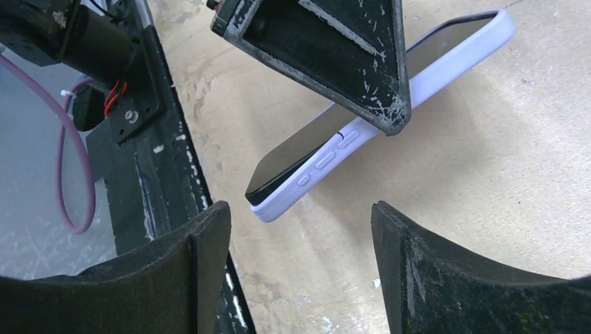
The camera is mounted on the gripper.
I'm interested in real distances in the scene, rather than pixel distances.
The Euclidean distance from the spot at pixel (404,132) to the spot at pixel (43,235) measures 40.6 centimeters.
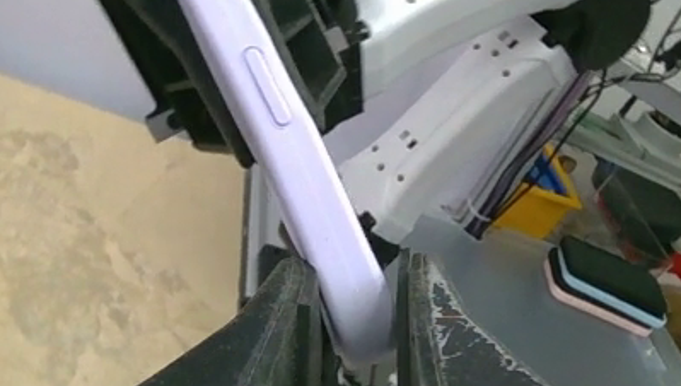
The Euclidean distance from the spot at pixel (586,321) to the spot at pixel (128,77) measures 60.3 centimeters.
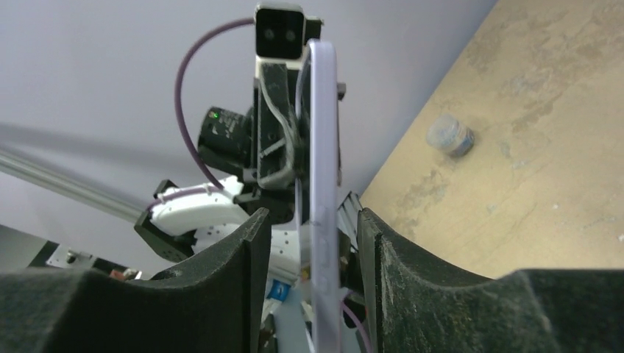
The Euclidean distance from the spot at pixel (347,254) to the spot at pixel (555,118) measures 35.2 centimeters.
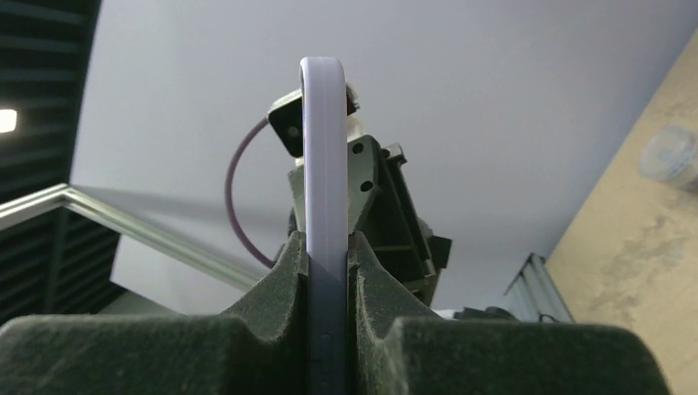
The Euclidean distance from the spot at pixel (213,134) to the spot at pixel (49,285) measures 285.2 centimeters.
